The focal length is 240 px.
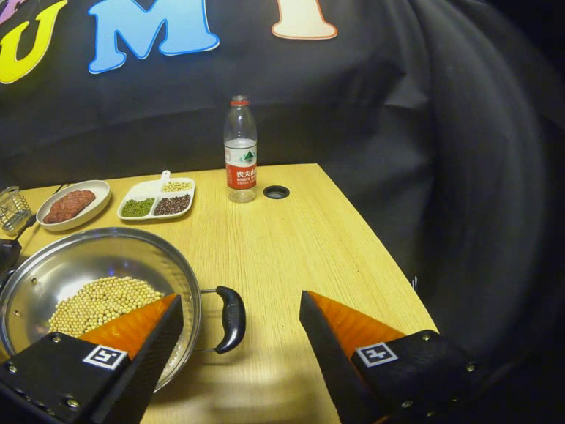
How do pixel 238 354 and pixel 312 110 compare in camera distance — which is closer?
pixel 238 354

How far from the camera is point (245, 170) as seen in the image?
0.43 meters

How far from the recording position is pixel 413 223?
0.65m

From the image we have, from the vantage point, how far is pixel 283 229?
0.40 m

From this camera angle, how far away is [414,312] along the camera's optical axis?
0.24 meters

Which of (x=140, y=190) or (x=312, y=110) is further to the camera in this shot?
(x=312, y=110)

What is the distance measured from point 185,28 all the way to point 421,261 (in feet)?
3.27

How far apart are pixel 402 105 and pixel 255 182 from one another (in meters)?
0.44

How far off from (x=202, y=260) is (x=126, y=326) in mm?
241

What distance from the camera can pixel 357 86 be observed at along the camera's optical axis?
1.654ft

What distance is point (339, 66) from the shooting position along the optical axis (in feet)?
1.55

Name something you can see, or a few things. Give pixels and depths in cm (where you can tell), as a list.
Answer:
- wooden table [326,240]: 37.1 cm
- water bottle [241,152]

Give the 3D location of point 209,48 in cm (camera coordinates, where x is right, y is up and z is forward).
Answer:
(-14.8, 43.3, 40.4)

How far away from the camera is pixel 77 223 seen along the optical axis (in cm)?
34.0

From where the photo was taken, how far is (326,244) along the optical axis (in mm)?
364

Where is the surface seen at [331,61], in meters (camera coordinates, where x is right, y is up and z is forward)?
(0.144, 0.413, 0.464)

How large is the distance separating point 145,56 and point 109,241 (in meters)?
0.50

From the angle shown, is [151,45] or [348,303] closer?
[348,303]
